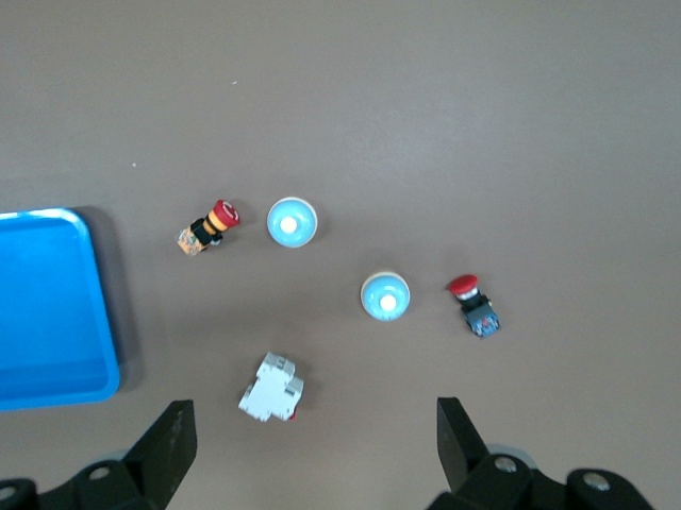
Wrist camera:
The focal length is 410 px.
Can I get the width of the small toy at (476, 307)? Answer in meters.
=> 0.036
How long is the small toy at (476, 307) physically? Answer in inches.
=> 3.3
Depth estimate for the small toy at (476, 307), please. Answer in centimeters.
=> 52.7
